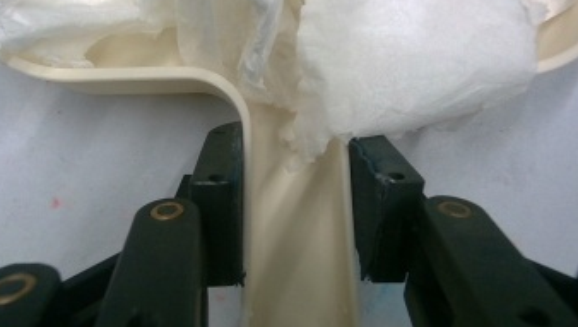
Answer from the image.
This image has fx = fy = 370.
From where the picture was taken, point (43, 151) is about 10.7 cm away.
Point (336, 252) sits 9.6 cm from the camera.
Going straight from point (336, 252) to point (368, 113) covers 3.8 cm.
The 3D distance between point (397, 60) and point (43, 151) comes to 10.1 cm.
